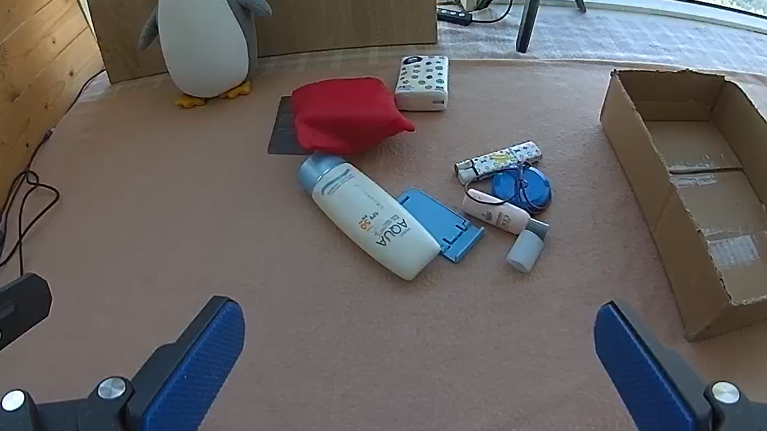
(1) Please tell me whether the blue round case or the dark card is farther from the camera.
Solution: dark card
(2) Please tell me whether the plush penguin or the empty cardboard box is farther from the camera.
Solution: plush penguin
(3) Please tell me whether the white sunscreen bottle at column 373, row 220 or the dotted tissue pack is farther from the camera.
Solution: dotted tissue pack
(4) Please tell me whether the small grey bottle at column 527, row 250 or the patterned lighter is farther from the camera.
Solution: patterned lighter
(5) Would the blue round case go between two walls 1 inch apart? Write 1 for yes and 0 for no.
Solution: 0
(6) Planning a pinch grasp on the dotted tissue pack: how wide is it? [inches] Leave out the unit.
Solution: 2.1
(7) Is the white sunscreen bottle at column 373, row 220 small enough across to fit a 1.1 inches opening? Write 1 for yes and 0 for no.
Solution: 0
